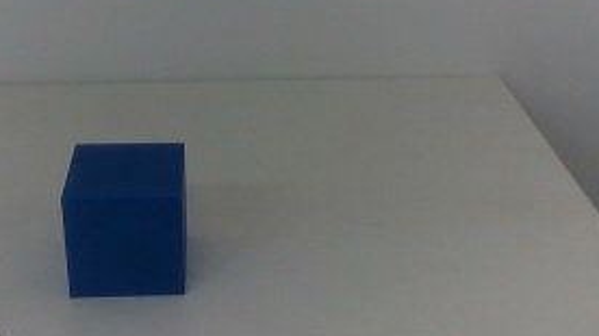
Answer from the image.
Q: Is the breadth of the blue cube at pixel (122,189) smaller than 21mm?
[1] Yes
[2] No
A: [2] No
